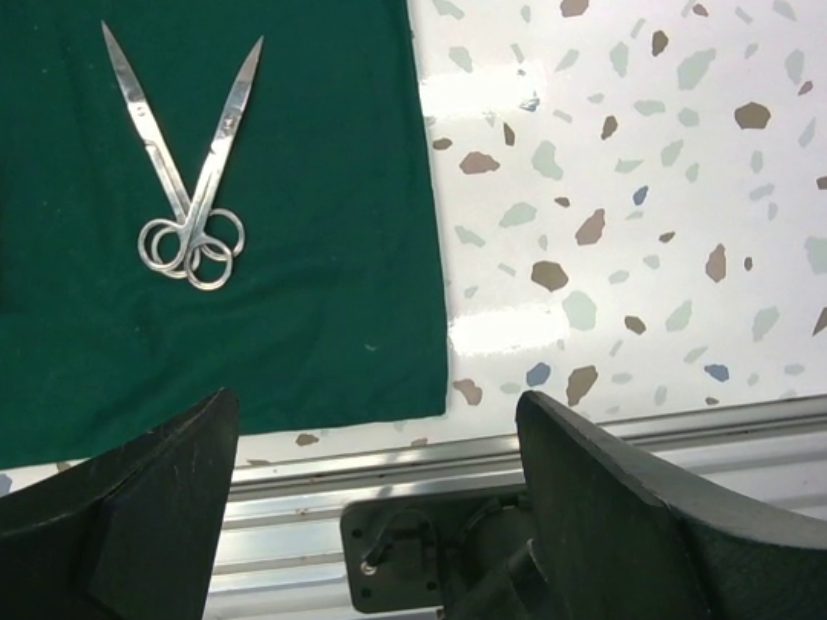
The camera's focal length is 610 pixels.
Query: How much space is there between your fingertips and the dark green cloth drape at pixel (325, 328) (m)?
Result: 0.196 metres
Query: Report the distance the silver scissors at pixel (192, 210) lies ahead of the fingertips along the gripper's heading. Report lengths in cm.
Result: 18.0 centimetres
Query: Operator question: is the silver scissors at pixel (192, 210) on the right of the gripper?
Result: Nope
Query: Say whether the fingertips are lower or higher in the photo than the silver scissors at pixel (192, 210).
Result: Lower
